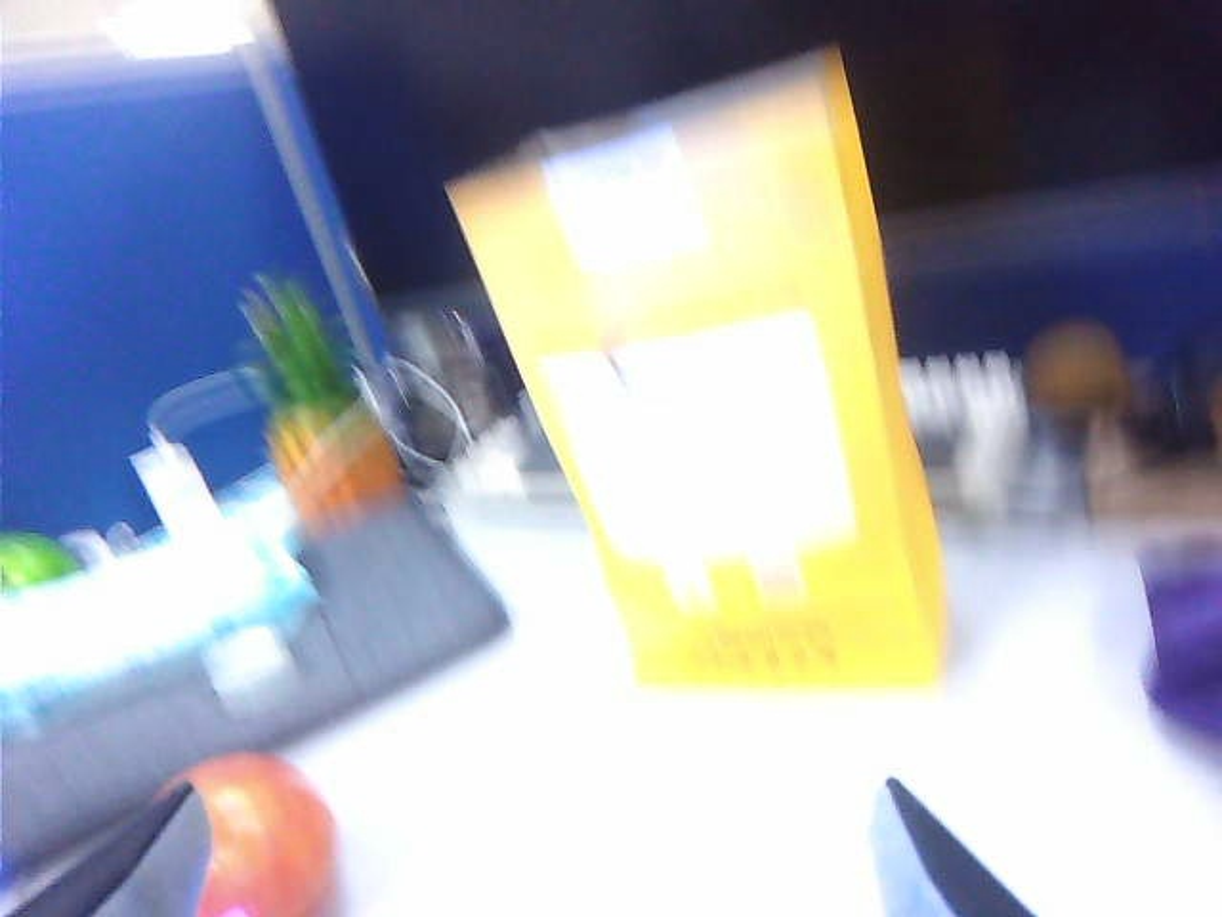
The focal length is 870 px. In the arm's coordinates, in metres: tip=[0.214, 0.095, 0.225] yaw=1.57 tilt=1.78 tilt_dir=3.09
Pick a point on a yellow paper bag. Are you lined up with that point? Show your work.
Yellow paper bag: at (676, 253)
Spot straight below the gripper: below the image
Offset right in the image ≈ 0.032 m
Offset up in the image ≈ 0.249 m
Image right, in the arm's axes = (cos(yaw), sin(yaw)) = (cos(1.57), sin(1.57)) = (0.001, 1.000)
Image up, in the arm's axes = (-sin(yaw), cos(yaw)) = (-1.000, 0.001)
Move = offset right × image right + offset up × image up = 0.032 × (0.001, 1.000) + 0.249 × (-1.000, 0.001) = (-0.249, 0.032) m
New position = tip + move = (0.214, 0.095) + (-0.249, 0.032) = (-0.035, 0.127) m
Distance to move = √((-0.249)² + 0.032²) = 0.251 m
Lined up (within 0.02 m)? 0.251 ≥ 0.02, so no
